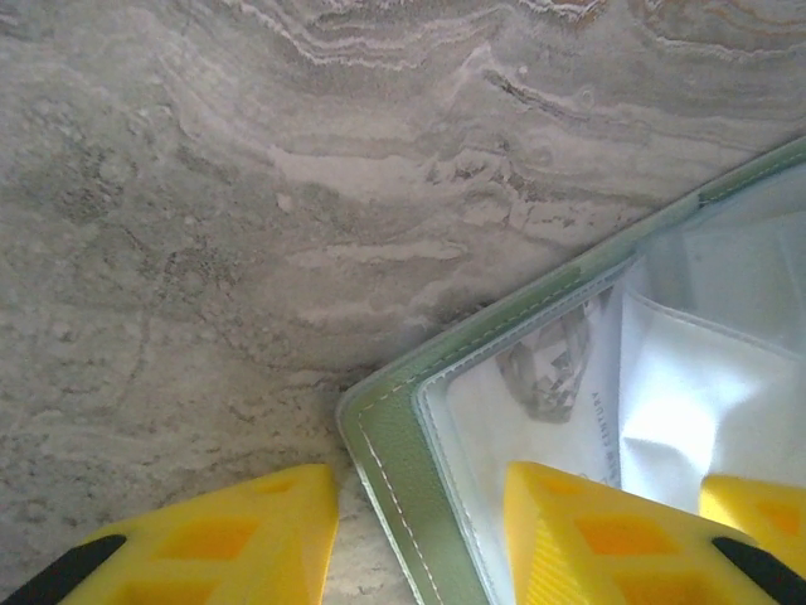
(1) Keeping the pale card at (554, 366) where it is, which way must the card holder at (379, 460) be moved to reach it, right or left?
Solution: right
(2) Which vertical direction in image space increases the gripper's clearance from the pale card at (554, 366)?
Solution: down
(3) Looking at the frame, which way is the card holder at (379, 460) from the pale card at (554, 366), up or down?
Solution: down
